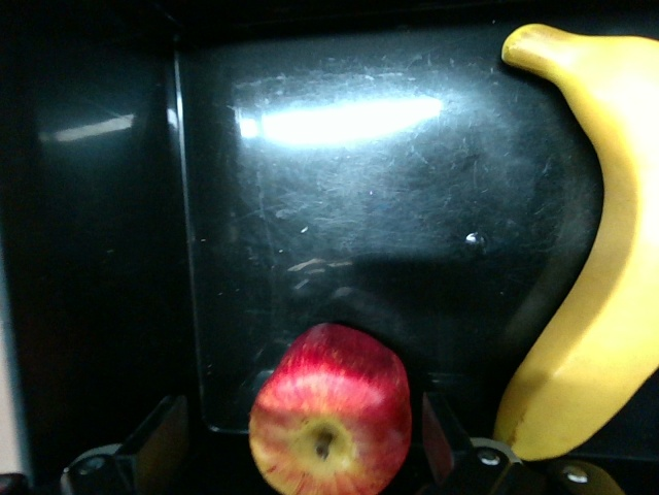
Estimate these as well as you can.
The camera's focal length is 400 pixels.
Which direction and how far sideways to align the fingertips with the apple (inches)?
0.4 in to the right
